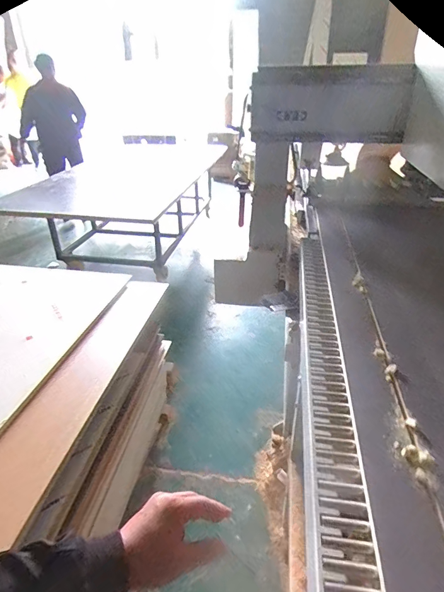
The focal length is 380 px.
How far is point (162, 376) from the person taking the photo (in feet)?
5.946

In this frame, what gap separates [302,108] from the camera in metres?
1.614

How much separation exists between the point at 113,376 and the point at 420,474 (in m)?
0.947

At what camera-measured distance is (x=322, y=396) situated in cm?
81.1

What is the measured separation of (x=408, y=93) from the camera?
4.904 feet

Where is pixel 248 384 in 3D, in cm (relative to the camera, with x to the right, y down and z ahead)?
(15.4, 52.0, 224.2)

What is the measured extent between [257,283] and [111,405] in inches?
34.53

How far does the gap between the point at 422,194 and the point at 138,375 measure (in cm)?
137.7

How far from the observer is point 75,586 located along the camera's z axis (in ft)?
1.218

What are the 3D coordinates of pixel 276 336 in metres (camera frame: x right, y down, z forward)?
(0.362, 0.270, 2.534)

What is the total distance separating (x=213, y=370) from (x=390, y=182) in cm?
145.5

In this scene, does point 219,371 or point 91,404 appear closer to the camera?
point 91,404

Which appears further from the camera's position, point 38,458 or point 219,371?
point 219,371

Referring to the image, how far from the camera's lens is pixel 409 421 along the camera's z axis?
0.709m

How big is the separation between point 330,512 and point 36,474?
733mm

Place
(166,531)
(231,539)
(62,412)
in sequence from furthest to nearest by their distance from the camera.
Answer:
(231,539) > (62,412) > (166,531)

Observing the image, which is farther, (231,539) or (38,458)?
(231,539)

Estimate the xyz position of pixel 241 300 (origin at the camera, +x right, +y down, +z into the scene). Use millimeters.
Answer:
(96, 20, 1849)

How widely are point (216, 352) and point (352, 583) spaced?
206.2cm

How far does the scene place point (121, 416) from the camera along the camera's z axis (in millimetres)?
1289

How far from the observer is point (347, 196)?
66.97 inches

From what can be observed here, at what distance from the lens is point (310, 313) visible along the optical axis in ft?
3.529

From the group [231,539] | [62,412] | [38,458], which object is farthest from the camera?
[231,539]
